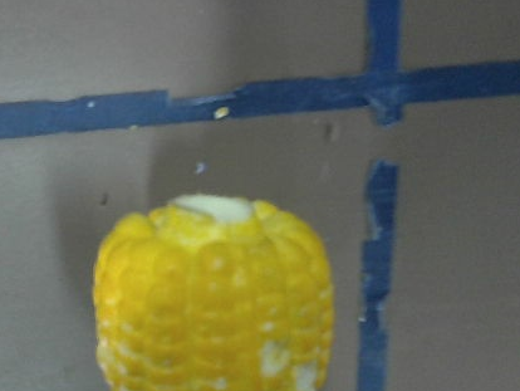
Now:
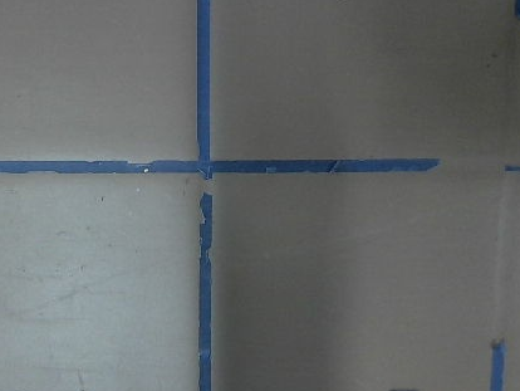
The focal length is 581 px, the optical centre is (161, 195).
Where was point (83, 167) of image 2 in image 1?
[24, 125]
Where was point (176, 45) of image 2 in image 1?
out of view
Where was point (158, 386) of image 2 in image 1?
out of view
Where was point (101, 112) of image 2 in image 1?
out of view
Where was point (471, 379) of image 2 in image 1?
out of view
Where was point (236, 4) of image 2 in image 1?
out of view
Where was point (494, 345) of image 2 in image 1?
out of view
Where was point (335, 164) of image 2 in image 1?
out of view
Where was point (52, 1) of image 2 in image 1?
out of view
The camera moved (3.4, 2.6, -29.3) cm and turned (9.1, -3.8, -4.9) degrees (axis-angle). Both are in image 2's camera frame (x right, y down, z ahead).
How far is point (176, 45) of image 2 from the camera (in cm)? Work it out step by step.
Match in image 1: out of view, so can't triangulate
Estimated depth ≈ 45.8 cm
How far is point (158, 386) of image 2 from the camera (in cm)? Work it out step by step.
Match in image 1: out of view, so can't triangulate
Estimated depth ≈ 48.9 cm
